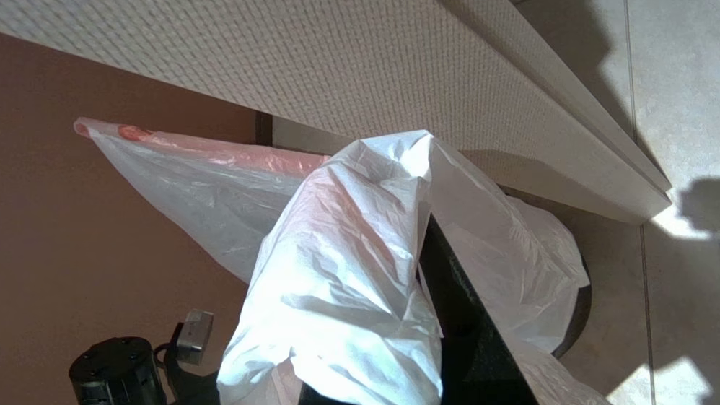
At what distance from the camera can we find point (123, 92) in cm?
66.9

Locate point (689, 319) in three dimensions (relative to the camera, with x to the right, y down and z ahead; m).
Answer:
(0.324, 0.115, 0.459)

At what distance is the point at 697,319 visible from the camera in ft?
1.492

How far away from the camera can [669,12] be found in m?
0.499

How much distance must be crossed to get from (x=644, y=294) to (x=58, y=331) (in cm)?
69.8

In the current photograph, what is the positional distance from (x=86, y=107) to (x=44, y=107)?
0.053 meters

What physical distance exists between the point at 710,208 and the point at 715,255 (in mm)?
46

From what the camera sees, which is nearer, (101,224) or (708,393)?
(708,393)

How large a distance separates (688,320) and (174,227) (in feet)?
2.202

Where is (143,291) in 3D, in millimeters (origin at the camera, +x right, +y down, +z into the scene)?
(-322, 131, 673)

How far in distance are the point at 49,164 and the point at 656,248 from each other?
72.6 cm

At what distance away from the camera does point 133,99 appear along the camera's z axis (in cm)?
68.0

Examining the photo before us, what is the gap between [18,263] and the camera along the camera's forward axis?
0.556 meters

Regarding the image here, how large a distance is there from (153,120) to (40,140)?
0.161 m

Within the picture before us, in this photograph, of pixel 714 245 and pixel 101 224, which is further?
pixel 101 224

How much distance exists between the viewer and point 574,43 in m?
0.561

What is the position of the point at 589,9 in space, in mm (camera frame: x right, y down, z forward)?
(268, -226, 553)

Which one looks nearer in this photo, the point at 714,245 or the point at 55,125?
the point at 714,245

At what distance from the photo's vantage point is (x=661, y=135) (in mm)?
493

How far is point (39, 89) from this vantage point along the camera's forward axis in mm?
586

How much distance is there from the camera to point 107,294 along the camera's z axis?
63.4 cm
